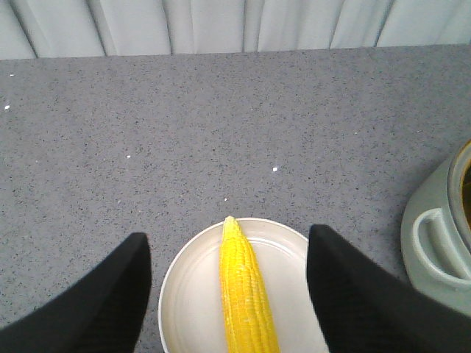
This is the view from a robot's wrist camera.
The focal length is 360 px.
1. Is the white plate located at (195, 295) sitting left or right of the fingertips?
Left
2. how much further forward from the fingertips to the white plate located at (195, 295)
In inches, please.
8.9 in
